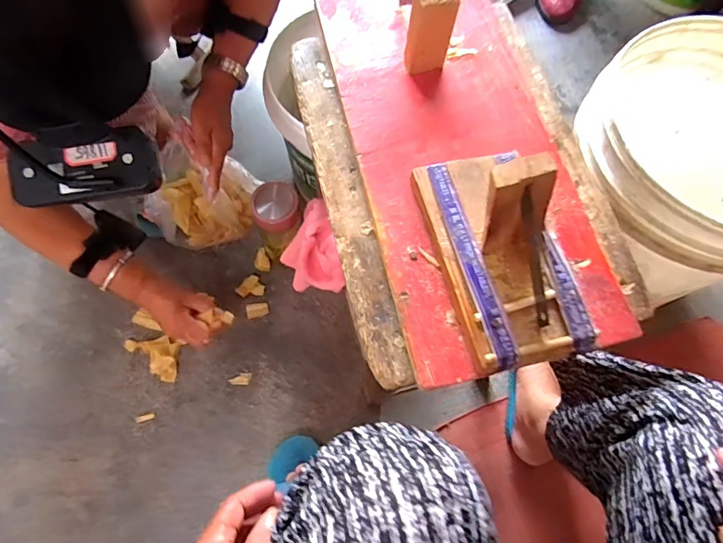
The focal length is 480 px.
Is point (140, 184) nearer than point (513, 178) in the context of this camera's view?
No

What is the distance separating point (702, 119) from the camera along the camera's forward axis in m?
0.681

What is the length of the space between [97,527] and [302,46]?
68.0cm

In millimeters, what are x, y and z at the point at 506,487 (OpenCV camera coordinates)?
(209, 311, 707)

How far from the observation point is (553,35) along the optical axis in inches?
40.86

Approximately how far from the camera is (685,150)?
729 millimetres

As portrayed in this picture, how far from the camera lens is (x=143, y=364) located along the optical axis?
2.503 ft

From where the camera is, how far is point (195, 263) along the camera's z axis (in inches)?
32.17

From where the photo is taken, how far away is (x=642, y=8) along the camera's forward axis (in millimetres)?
1064

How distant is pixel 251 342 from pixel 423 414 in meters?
0.297

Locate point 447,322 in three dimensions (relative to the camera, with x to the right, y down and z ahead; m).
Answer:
(0.062, 0.037, 0.349)

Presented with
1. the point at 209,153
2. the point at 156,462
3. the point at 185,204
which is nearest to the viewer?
the point at 209,153

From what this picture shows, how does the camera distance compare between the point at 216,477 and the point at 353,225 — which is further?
the point at 216,477

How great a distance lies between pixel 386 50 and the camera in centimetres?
43.6

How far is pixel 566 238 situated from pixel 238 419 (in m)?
0.557

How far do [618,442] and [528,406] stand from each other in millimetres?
330

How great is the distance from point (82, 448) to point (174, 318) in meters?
0.248

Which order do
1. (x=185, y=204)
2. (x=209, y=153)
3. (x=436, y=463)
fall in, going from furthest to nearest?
(x=185, y=204)
(x=209, y=153)
(x=436, y=463)

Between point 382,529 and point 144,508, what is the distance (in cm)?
58.1

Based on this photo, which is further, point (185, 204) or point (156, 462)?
point (185, 204)

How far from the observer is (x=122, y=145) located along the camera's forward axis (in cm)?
34.7

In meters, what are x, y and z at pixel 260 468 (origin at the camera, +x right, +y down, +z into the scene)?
(-0.150, 0.290, 0.720)

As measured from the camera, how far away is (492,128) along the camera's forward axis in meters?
0.415
